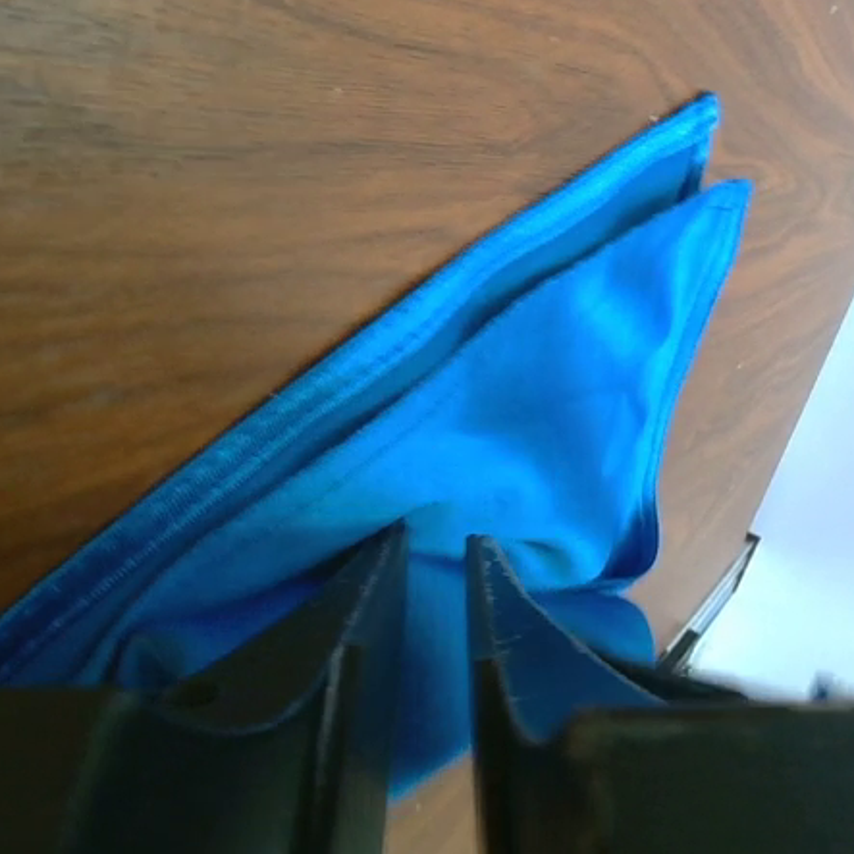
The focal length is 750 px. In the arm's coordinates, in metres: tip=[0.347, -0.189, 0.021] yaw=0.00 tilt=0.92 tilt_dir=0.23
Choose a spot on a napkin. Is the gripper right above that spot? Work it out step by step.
Napkin: at (540, 398)
Going straight down, the gripper lands at: (415, 533)
Error right in the image ≈ 0.043 m
Error up in the image ≈ 0.009 m
Image right, in the arm's axes = (cos(yaw), sin(yaw)) = (cos(0.00), sin(0.00)) = (1.000, 0.000)
Image up, in the arm's axes = (-sin(yaw), cos(yaw)) = (0.000, 1.000)
Move = error right × image right + error up × image up = 0.043 × (1.000, 0.000) + 0.009 × (0.000, 1.000) = (0.043, 0.009) m
Target = tip + move = (0.347, -0.189) + (0.043, 0.009) = (0.390, -0.180) m
Distance to move = √(0.043² + 0.009²) = 0.044 m
Lined up (within 0.02 m)? 0.044 ≥ 0.02, so no
